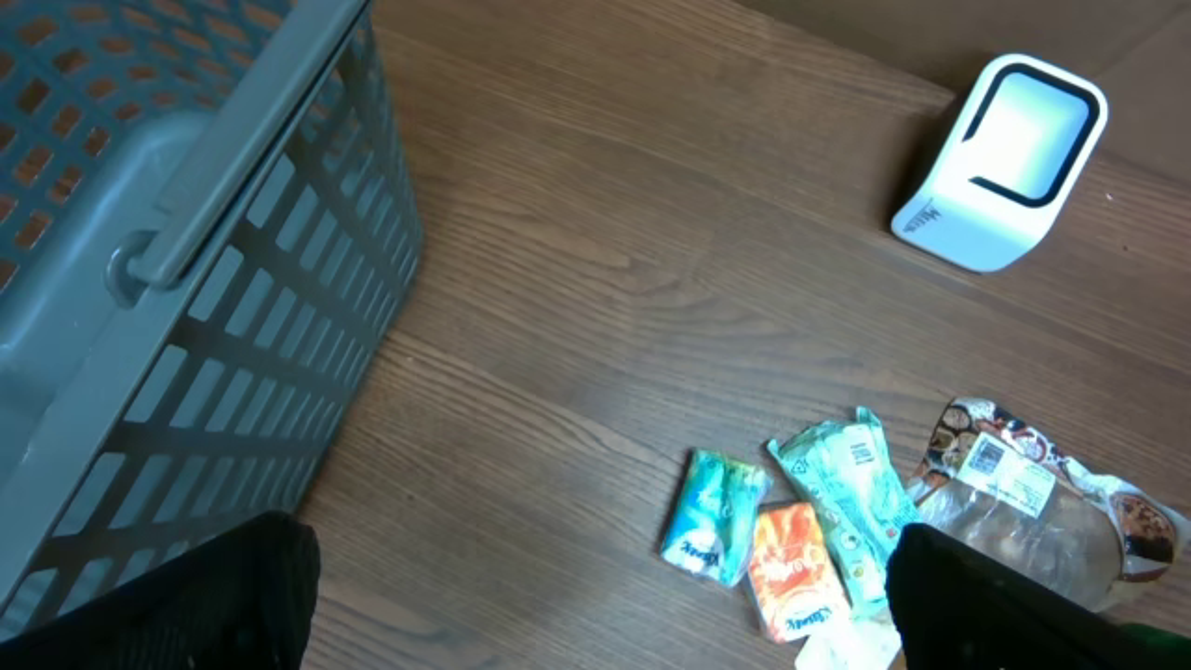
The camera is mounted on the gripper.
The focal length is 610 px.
Robot gripper fingers open to 10 centimeters: is the orange packet @ [791, 570] too wide to fit between them?

nope

Judging by the image, which way, down or up, should the pale green packet @ [832, 458] go to reach the orange packet @ [791, 570]?

down

To bring the barcode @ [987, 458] to the orange packet @ [791, 570], is the motion to the right or to the left in the image?

left

